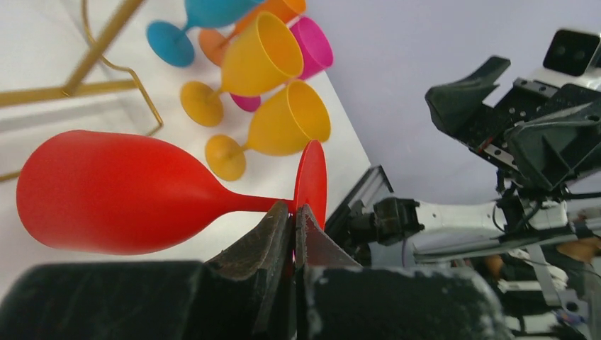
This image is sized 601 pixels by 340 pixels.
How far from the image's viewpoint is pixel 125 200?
160 mm

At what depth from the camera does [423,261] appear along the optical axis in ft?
2.982

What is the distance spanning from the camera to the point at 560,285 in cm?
76.2

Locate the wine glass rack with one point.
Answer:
(103, 39)

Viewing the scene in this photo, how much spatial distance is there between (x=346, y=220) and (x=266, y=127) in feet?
1.193

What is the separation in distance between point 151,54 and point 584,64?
1.657 ft

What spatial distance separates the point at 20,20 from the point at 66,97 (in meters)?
0.116

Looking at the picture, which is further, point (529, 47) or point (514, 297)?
point (514, 297)

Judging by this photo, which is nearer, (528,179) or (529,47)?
(528,179)

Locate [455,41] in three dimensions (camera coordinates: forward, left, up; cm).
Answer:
(71.3, -35.3, 30.9)

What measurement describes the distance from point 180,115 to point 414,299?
1.462ft

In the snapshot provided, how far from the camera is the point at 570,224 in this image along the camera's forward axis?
55.8cm

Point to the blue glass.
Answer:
(170, 44)

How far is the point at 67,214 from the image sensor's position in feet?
0.526

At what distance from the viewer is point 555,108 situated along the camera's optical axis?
29.2 centimetres

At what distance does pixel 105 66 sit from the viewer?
36.4cm

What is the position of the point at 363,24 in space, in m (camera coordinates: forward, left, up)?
(0.787, -0.153, 0.384)

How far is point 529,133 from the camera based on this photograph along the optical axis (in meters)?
0.239

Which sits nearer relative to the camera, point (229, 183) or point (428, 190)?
point (229, 183)
